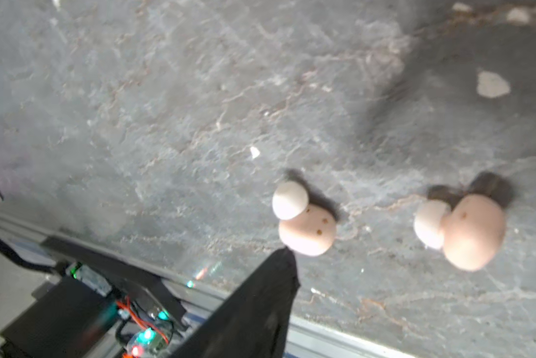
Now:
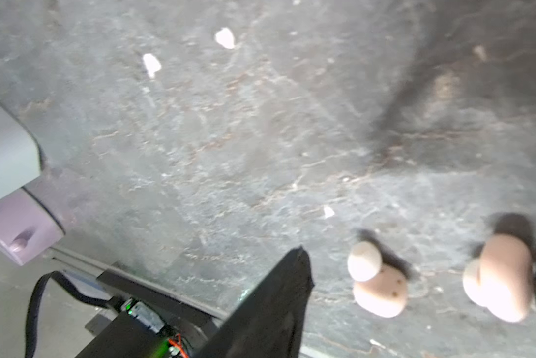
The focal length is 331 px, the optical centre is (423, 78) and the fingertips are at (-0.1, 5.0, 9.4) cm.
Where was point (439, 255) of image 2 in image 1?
[363, 191]
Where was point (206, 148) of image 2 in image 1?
[125, 87]
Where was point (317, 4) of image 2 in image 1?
out of view
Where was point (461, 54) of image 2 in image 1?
out of view
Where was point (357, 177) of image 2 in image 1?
[276, 110]
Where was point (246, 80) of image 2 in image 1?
[153, 2]
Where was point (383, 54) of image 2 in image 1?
out of view
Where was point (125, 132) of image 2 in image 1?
[42, 74]
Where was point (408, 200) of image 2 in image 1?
[328, 133]
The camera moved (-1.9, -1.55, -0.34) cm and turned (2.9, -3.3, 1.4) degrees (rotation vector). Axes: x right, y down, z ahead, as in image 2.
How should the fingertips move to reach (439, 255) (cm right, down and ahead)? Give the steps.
Match in image 1: (363, 191)
Lens distortion: small
Without the rotation = (363, 191) rotated by (-2.9, 3.3, -1.4) degrees = (385, 210)
Disparity in x = 385 - 439 = -54 px
Pixels from centre = 385 - 423 = -38 px
Depth = (focal length * move right - pixels from centre * move ahead) / disparity = (331 * (-1.9) - (-38) * (-0.34)) / (-54) = (-628.9 - 12.92) / (-54) = -641.82 / (-54) = 11.9 cm
Right of the camera: about 0.6 cm
Down from the camera: about 6.0 cm
From the fingertips = (right, down, depth) - fingertips = (0.6, 6.0, 11.9) - (-0.1, 5.0, 9.4) = (0.7, 1.0, 2.5) cm
Would closing now pinch that exact spot? no
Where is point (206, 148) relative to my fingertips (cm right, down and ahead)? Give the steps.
Match in image 1: (125, 87)
Lens distortion: small
Without the rotation = (125, 87) rotated by (-2.9, 3.3, -1.4) degrees = (157, 110)
Disparity in x = 157 - 206 = -49 px
Pixels from centre = 157 - 423 = -266 px
Depth = (focal length * move right - pixels from centre * move ahead) / disparity = (331 * (-1.9) - (-266) * (-0.34)) / (-49) = (-628.9 - 90.44) / (-49) = -719.34 / (-49) = 14.7 cm
Right of the camera: about -9.6 cm
Down from the camera: about 2.9 cm
From the fingertips = (right, down, depth) - fingertips = (-9.6, 2.9, 14.7) - (-0.1, 5.0, 9.4) = (-9.5, -2.1, 5.3) cm
Would closing now pinch that exact spot? no
